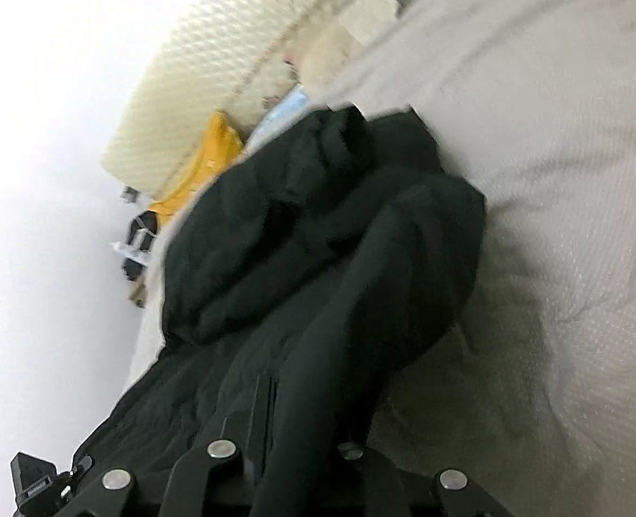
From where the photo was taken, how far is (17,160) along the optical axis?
4.342ft

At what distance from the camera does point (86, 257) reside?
5.202ft

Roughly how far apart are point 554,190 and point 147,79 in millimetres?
1362

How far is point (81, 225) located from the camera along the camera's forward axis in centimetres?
163.7

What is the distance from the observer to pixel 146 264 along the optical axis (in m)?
1.475

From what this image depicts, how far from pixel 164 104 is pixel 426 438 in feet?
4.562

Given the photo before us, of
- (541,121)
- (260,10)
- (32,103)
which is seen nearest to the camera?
(541,121)

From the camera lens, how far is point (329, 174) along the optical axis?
310 mm

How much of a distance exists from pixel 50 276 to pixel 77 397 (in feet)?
2.173

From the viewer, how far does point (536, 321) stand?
21.2 centimetres

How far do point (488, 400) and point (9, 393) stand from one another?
180.0 centimetres

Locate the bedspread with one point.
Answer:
(588, 208)

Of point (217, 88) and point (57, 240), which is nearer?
point (217, 88)

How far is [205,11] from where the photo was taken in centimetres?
90.2

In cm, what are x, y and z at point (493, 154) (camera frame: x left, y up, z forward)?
(-18.6, 11.3, 31.2)

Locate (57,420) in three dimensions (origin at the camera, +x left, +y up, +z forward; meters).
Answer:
(1.218, -0.737, 1.109)

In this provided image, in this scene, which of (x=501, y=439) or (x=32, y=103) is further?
(x=32, y=103)

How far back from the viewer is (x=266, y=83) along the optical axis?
1120 millimetres
